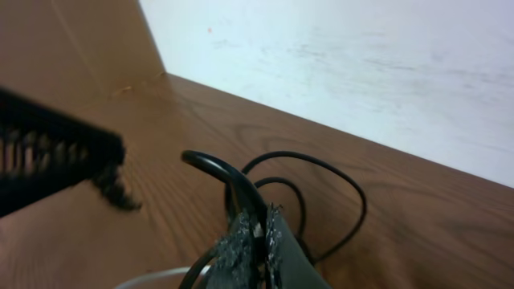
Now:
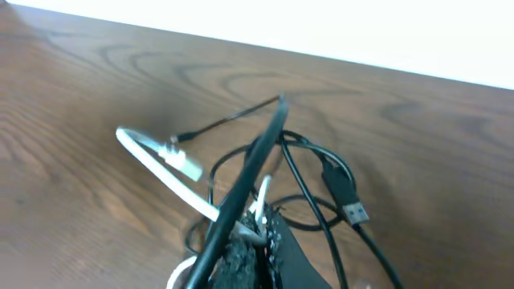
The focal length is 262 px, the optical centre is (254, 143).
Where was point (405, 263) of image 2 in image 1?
out of view
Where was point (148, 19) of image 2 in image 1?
[281, 103]
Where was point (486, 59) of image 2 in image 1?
out of view
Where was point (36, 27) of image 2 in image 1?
[184, 97]
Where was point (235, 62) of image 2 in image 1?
[374, 163]
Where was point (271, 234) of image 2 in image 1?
on the gripper
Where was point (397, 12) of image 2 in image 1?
out of view
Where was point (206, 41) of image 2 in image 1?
[339, 134]
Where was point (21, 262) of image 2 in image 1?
out of view
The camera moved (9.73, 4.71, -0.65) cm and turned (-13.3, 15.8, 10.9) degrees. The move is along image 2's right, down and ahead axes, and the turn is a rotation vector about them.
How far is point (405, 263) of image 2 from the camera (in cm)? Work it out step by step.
Same point in image 1: out of view, so can't triangulate
Estimated depth ≈ 23.5 cm
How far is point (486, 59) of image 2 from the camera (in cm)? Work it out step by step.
Same point in image 1: out of view, so can't triangulate
Estimated depth ≈ 33.0 cm
